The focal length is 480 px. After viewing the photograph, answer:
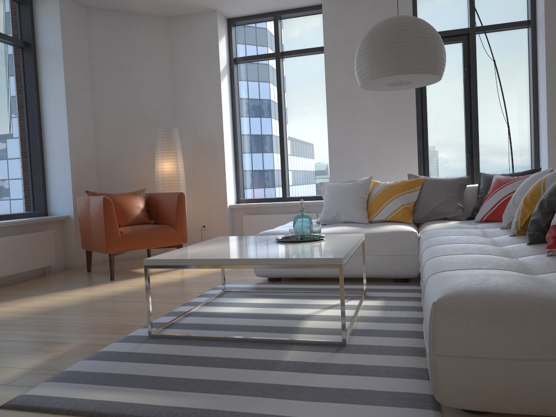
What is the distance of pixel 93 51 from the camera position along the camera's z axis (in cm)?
565

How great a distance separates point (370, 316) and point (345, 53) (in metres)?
3.61

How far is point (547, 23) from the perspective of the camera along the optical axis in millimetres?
4948

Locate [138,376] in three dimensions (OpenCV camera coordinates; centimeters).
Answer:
(-61, 73, 209)

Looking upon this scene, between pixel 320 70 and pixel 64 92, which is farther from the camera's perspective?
pixel 320 70

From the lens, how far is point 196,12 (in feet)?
19.6

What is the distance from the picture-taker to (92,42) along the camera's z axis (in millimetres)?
5641

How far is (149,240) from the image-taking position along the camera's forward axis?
15.5ft

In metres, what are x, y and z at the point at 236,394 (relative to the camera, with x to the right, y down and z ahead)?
(-0.16, 0.72, 1.86)

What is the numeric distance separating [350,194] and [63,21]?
3.64m

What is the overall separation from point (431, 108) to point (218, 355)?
4.46m

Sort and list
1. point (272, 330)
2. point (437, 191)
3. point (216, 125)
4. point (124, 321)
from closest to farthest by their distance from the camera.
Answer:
point (272, 330) → point (124, 321) → point (437, 191) → point (216, 125)

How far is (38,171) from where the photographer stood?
5.31 meters

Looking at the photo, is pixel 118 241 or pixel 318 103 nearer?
pixel 118 241

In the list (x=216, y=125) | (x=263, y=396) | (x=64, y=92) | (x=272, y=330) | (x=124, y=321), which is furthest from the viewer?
(x=216, y=125)

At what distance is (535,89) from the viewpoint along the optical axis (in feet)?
17.4

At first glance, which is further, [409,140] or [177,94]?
[177,94]

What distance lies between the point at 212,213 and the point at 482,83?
357 cm

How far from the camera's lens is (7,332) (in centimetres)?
294

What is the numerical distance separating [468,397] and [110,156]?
16.8 ft

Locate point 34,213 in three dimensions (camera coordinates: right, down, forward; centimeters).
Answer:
(-262, 5, 518)

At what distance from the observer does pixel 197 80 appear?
6.03 m

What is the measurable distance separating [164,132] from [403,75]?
3327 millimetres
